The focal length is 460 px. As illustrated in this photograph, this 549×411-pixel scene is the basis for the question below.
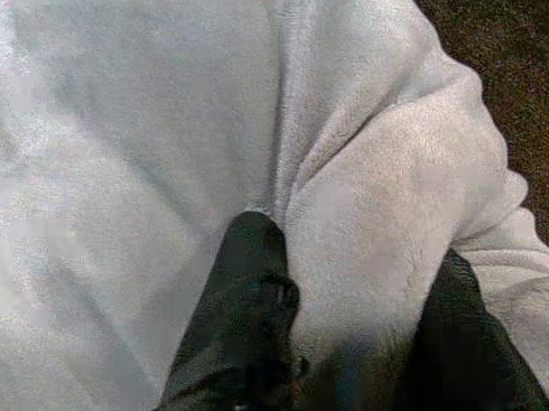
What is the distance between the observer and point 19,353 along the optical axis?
0.317ft

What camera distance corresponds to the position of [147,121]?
9.1 centimetres

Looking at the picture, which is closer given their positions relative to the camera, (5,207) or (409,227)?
(409,227)

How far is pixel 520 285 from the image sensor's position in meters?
0.075

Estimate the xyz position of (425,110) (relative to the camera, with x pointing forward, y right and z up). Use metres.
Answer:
(0.084, 0.028, 0.018)

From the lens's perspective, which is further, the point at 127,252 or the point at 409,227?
the point at 127,252

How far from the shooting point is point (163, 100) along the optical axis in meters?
0.090

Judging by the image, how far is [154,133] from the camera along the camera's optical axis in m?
0.091

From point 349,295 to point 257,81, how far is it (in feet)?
0.157

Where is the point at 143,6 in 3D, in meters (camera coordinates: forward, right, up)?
(0.087, -0.024, 0.037)

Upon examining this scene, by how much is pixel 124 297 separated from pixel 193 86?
0.142 feet

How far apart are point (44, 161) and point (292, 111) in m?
0.051

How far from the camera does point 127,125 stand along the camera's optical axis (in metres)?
0.091

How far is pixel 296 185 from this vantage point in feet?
0.280

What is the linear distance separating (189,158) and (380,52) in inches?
1.67

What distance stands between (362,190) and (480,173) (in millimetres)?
28

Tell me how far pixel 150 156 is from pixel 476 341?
0.067m

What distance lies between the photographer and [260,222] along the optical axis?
3.41 inches

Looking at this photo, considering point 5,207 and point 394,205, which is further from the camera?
point 5,207

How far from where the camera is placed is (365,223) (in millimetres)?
68

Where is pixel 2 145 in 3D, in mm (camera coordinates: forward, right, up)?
(96, -55, 12)
